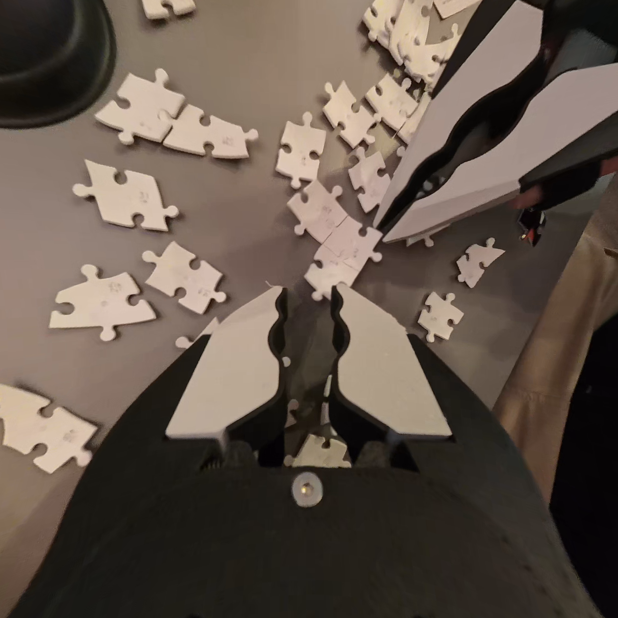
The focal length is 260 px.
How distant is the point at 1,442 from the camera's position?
110 millimetres

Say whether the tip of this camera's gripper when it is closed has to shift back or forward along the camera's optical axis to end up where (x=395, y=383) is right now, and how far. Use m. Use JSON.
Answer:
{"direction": "back", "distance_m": 0.068}

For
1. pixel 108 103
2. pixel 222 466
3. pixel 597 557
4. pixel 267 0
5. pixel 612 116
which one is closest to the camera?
pixel 222 466

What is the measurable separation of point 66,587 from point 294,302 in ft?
0.405

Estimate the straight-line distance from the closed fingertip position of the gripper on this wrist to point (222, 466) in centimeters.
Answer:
9.5

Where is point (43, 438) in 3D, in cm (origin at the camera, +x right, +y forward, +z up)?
(-11.6, 11.3, -5.6)

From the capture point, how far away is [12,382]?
11.2 centimetres

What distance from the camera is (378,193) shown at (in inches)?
6.46

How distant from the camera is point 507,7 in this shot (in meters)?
0.108

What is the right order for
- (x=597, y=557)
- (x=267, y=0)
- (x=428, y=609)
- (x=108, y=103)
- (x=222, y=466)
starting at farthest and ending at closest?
(x=597, y=557)
(x=267, y=0)
(x=108, y=103)
(x=222, y=466)
(x=428, y=609)

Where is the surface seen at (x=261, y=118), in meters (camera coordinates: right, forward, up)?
(-0.026, 0.145, 0.106)

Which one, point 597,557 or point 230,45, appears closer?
point 230,45

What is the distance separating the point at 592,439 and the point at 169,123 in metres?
0.348

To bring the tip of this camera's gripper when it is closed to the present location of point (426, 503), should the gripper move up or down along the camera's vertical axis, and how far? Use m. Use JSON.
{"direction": "down", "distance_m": 0.045}

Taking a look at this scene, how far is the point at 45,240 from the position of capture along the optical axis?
11.6 centimetres

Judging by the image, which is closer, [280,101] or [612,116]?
[612,116]

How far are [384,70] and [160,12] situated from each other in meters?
0.129

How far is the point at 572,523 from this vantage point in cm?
19.2

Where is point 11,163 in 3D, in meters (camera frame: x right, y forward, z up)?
(-0.129, 0.112, 0.063)

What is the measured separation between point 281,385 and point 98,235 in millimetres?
117

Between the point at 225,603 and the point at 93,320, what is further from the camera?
the point at 93,320

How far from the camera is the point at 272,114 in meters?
0.147

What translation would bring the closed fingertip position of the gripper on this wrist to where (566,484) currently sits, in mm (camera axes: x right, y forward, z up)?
(200, 58, -146)

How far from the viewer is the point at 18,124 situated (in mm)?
112

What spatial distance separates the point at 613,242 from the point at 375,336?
6.335 feet

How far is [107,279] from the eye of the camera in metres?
0.120

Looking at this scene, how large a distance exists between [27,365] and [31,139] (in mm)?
99
